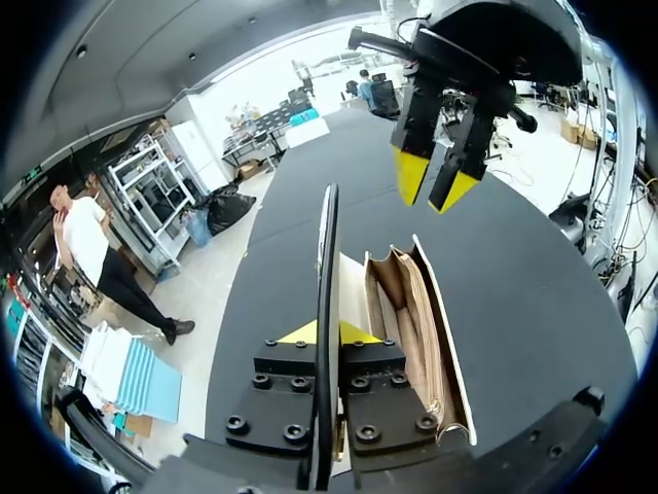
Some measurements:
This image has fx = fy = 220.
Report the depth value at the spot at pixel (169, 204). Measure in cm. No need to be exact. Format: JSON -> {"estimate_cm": 295}
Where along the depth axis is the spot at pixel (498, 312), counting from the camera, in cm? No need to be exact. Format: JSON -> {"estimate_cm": 22}
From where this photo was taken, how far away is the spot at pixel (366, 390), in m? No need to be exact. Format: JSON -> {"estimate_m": 0.06}
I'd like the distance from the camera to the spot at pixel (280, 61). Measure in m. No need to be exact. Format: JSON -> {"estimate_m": 3.81}
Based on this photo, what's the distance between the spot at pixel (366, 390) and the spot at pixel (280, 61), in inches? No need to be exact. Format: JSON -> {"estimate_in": 237}
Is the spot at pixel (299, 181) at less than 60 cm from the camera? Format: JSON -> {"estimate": false}
